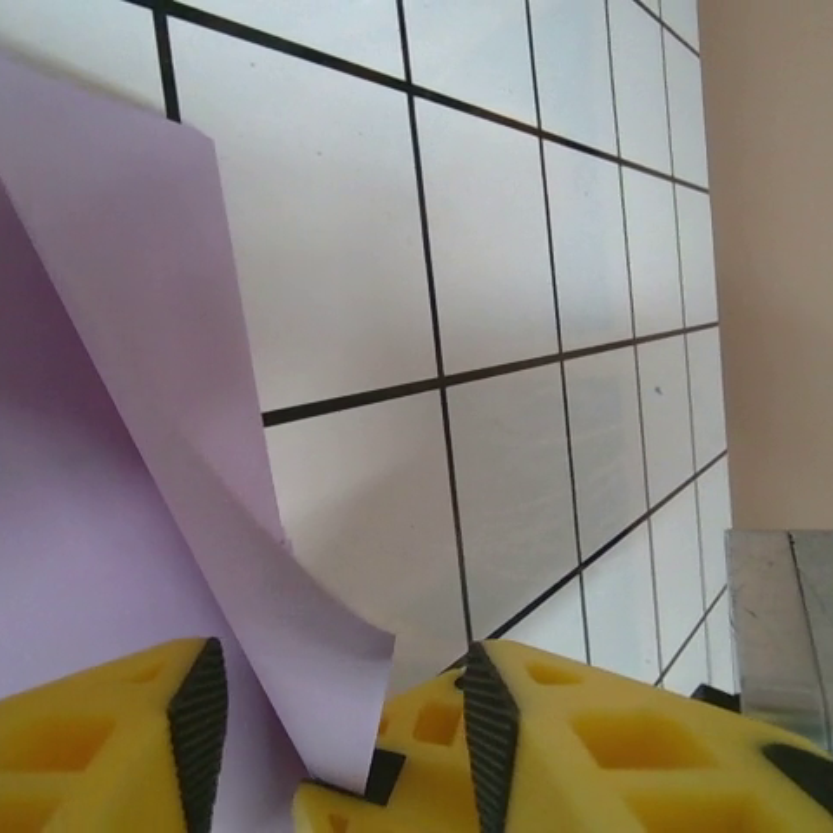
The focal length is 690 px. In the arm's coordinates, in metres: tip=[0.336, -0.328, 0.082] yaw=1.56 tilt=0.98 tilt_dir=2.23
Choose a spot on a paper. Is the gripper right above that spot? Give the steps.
Paper: pixel (113, 186)
Going straight down, the gripper lands at: (77, 605)
Error right in the image ≈ 0.004 m
Error up in the image ≈ 0.089 m
Image right, in the arm's axes = (cos(yaw), sin(yaw)) = (cos(1.56), sin(1.56)) = (0.011, 1.000)
Image up, in the arm's axes = (-sin(yaw), cos(yaw)) = (-1.000, 0.011)
Move = error right * image right + error up * image up = 0.004 * (0.011, 1.000) + 0.089 * (-1.000, 0.011) = (-0.089, 0.005) m
Goal = tip + move = (0.336, -0.328) + (-0.089, 0.005) = (0.247, -0.323) m
Length of the move = sqrt((-0.089)^2 + 0.005^2) = 0.089 m
Lined up (within 0.02 m)? 0.089 >= 0.02, so no
